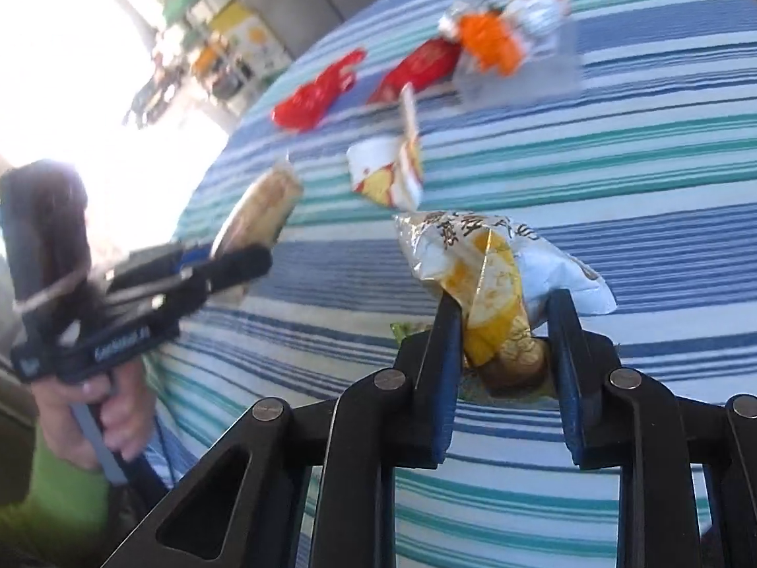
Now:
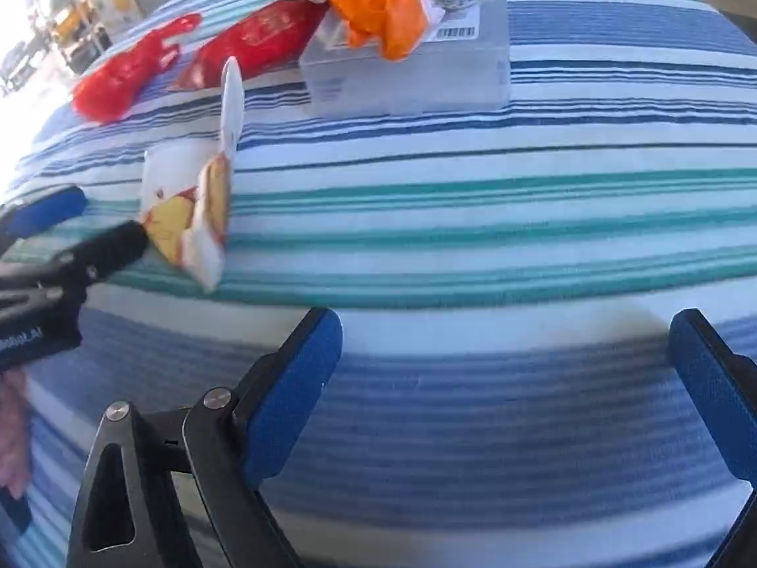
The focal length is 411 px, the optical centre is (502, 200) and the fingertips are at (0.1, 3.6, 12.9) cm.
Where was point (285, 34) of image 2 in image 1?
[438, 62]
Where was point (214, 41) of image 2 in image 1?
[391, 72]
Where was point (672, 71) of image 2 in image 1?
[696, 54]
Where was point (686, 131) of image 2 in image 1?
[699, 95]
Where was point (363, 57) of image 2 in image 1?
[490, 74]
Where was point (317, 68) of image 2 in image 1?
[464, 83]
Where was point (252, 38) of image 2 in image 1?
[417, 68]
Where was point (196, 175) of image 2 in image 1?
[394, 154]
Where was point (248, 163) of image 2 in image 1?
[428, 142]
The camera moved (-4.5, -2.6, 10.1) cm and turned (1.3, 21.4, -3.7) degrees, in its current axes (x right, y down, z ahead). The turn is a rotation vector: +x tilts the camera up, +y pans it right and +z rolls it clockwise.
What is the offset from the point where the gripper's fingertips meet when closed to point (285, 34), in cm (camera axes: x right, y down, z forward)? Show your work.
Match in image 1: (438, 62)
Lens distortion: too large to triangulate
Depth ≈ 17.7 cm
Right of the camera ≈ -11.2 cm
Down from the camera ≈ -8.5 cm
From the fingertips = (right, down, depth) - fingertips = (-11.2, -8.5, 17.7) - (0.1, 3.6, 12.9) = (-11.3, -12.1, 4.8) cm
Between the fingers? no
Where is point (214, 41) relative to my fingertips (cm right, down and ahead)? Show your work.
Match in image 1: (391, 72)
Lens distortion: too large to triangulate
Depth ≈ 15.0 cm
Right of the camera ≈ -13.9 cm
Down from the camera ≈ -7.6 cm
From the fingertips = (right, down, depth) - fingertips = (-13.9, -7.6, 15.0) - (0.1, 3.6, 12.9) = (-14.0, -11.2, 2.1) cm
Between the fingers? no
